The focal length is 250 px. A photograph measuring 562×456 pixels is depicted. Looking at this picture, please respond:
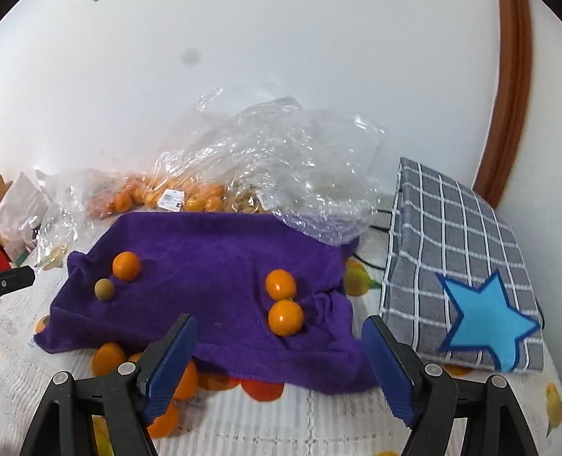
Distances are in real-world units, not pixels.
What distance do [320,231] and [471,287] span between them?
21.2 centimetres

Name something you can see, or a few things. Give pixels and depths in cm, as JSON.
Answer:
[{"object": "purple towel", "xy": [214, 267], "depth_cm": 30.4}, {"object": "small greenish-brown fruit", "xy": [104, 289], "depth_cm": 24.0}, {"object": "large orange", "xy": [126, 265], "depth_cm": 26.8}, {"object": "blue star", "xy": [475, 300], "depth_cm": 22.7}]

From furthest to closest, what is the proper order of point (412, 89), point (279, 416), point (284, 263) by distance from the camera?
point (412, 89) → point (284, 263) → point (279, 416)

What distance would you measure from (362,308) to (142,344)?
0.23m

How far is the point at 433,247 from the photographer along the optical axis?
29.2cm

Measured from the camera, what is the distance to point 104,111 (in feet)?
1.36

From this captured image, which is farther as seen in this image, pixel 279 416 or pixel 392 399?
pixel 279 416

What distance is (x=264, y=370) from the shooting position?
0.595 ft

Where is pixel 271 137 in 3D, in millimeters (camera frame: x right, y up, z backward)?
(-14, 146, -388)

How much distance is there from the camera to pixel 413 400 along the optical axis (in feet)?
0.18

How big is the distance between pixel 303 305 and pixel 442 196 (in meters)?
0.28

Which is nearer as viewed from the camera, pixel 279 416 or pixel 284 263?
pixel 279 416

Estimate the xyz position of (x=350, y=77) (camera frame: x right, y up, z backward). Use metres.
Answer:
(0.122, 0.270, -0.379)

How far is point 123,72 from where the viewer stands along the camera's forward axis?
1.210 feet

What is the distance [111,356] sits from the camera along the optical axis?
170 millimetres

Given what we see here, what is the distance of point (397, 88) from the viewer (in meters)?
0.38

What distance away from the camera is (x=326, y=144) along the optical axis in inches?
10.93

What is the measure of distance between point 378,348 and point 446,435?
5.0cm
